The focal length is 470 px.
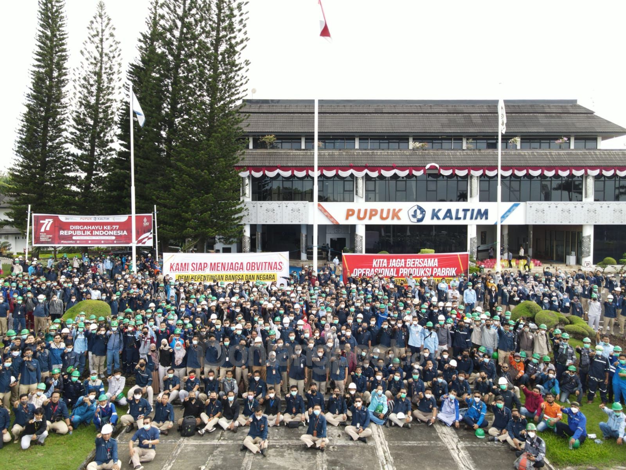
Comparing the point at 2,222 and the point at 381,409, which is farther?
the point at 2,222

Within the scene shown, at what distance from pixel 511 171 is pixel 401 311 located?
57.0 ft

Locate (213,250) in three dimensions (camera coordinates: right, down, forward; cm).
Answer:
(-642, 103, 3070)

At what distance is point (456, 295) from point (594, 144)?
859 inches

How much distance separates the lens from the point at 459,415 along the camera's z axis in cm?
989

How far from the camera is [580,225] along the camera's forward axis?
96.1 ft

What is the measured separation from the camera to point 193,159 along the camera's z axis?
2495cm

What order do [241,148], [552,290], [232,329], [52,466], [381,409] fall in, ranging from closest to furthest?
[52,466]
[381,409]
[232,329]
[552,290]
[241,148]

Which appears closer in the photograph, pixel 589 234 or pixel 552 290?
pixel 552 290

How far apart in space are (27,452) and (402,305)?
9.47 meters

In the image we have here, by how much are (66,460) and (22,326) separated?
708 centimetres

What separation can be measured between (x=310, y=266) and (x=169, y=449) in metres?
15.2

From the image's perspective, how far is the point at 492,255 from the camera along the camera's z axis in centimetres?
3088

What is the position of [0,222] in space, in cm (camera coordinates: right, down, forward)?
(-1957, -77, 2975)

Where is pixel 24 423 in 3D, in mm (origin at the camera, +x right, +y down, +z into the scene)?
(-5484, 3573, 9016)

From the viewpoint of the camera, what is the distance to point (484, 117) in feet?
104

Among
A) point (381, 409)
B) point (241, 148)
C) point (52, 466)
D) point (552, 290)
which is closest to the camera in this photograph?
point (52, 466)

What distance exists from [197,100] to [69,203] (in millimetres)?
10829

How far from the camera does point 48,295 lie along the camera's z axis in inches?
624

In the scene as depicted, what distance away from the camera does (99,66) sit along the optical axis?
30203 mm

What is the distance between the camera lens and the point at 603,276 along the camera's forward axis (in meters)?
19.9

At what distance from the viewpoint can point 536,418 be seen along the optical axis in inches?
376

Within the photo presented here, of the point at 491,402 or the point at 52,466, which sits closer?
the point at 52,466
